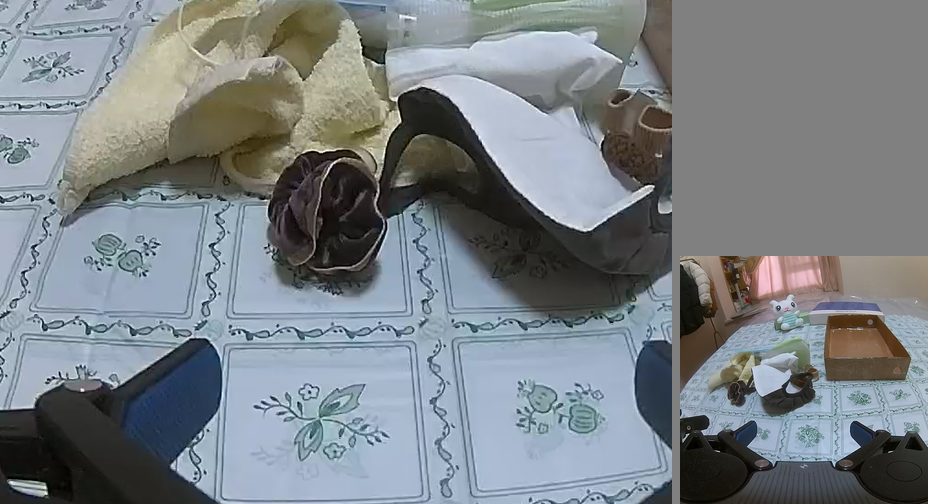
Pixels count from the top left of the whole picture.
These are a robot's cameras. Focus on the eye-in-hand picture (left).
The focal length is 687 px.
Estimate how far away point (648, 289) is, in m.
0.327
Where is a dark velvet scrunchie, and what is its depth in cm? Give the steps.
Position in the image: (327, 212)
Edge pixels: (268, 225), (380, 203)
Size in pixels = √((380 − 268)² + (225 − 203)²) = 114 px
Physical size ≈ 5.3 cm
Distance = focal length × physical size / size in pixels = 687 × 5.3 / 114 = 31.9 cm
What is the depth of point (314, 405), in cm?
27.3
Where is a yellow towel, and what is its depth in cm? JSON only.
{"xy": [228, 95], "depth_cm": 32.8}
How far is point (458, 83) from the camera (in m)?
0.331
